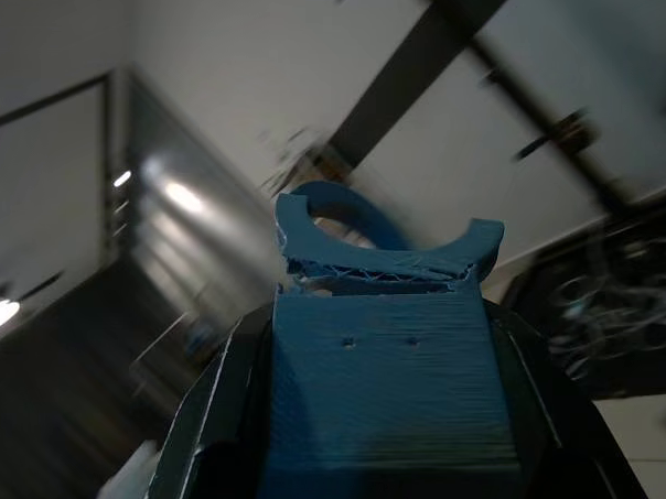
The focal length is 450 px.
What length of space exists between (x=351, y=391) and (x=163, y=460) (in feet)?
0.100

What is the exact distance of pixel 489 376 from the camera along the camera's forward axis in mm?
77

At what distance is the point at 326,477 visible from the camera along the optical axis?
6.9 centimetres

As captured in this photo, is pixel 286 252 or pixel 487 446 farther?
pixel 286 252

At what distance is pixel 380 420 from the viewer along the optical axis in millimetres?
73

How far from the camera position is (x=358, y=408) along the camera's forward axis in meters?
0.075

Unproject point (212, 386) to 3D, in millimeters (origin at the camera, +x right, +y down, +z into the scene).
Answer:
(-20, 22, 72)

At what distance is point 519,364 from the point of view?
7.6 centimetres

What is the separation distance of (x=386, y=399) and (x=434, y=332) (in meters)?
0.016

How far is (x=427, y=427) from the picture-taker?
72mm

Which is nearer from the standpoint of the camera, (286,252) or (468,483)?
(468,483)

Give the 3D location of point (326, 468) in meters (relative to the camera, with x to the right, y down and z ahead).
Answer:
(-0.001, 0.034, 0.069)

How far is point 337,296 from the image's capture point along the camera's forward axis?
0.087 m

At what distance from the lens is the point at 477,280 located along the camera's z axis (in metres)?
0.089

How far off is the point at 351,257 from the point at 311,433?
1.40 inches

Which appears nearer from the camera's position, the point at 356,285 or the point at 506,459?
the point at 506,459

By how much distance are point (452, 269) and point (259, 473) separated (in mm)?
52

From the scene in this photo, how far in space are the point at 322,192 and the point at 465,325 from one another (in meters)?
0.055

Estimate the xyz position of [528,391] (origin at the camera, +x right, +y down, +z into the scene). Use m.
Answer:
(0.032, 0.023, 0.072)

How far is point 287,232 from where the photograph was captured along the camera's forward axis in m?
0.098

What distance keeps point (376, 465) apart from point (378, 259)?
0.039 m
